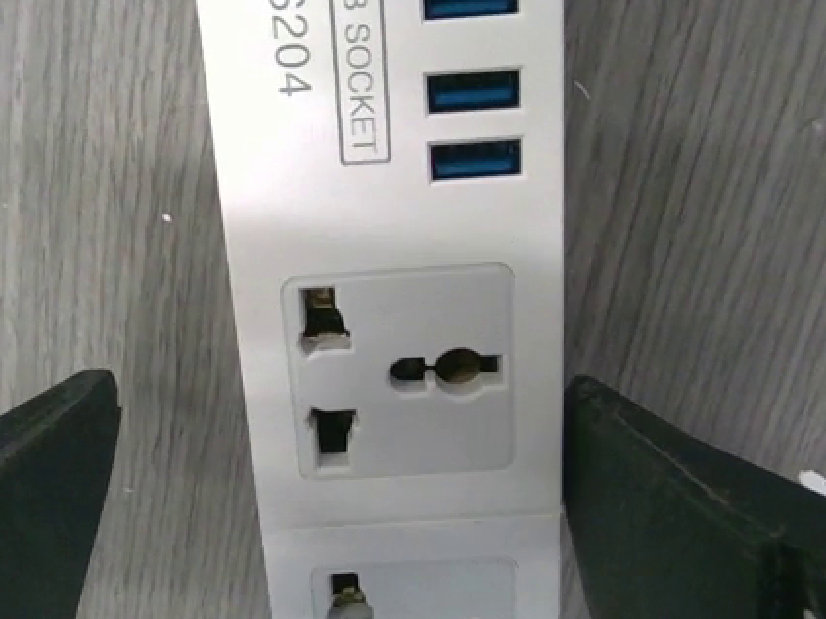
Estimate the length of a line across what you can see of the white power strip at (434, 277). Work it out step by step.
Real size ≈ 4.7 cm
Edge pixels: (231, 280), (560, 276)
Size in pixels = √((560 - 231)² + (280 - 276)²) = 329 px
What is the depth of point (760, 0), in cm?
13.8
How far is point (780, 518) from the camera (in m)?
0.081
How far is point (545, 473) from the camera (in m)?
0.132
